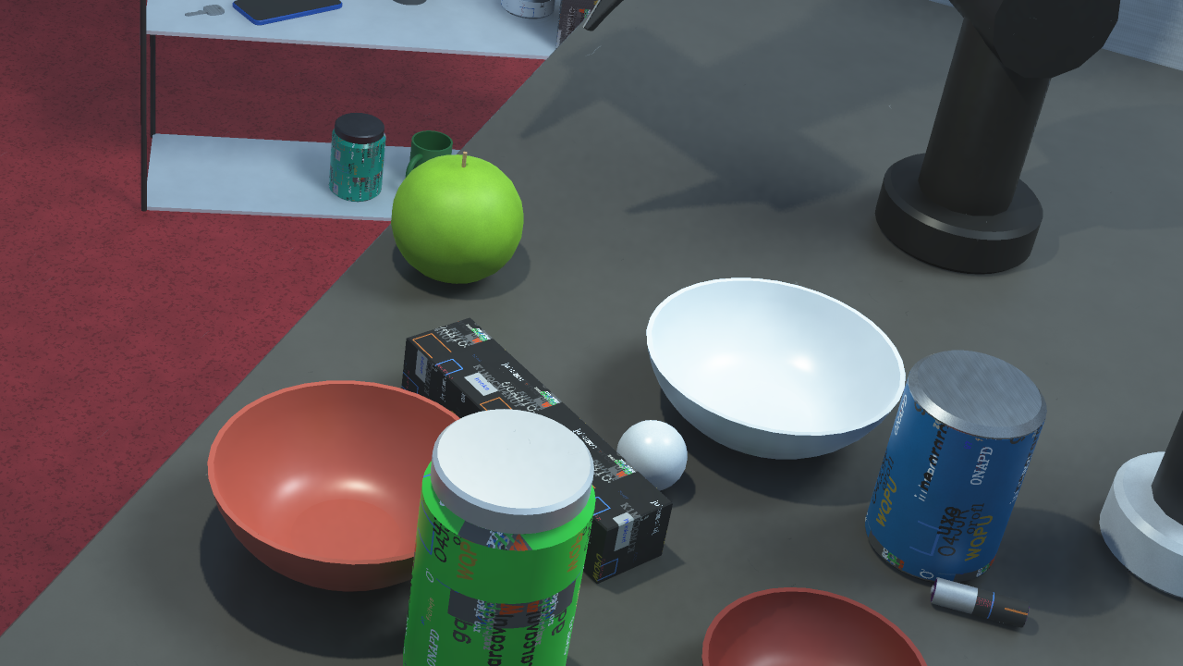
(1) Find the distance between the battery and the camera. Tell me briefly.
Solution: 95.8 centimetres or so.
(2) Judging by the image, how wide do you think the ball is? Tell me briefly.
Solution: 3.7 centimetres, roughly.
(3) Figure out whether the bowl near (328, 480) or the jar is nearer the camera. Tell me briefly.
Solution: The jar, I think.
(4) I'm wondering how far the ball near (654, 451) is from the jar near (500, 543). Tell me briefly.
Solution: Roughly 21.7 centimetres.
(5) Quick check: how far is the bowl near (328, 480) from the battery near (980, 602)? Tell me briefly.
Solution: Close to 35.5 centimetres.
